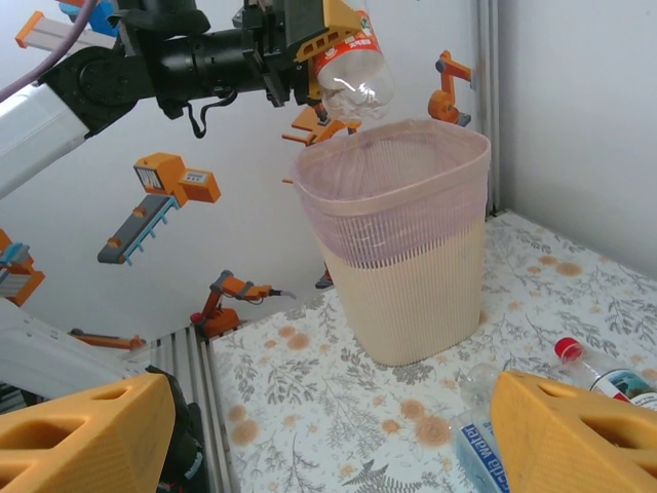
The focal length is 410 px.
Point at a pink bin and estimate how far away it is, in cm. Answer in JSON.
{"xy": [395, 237], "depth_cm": 47.0}
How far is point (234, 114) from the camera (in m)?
0.69
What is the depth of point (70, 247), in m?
0.69
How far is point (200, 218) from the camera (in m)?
0.75
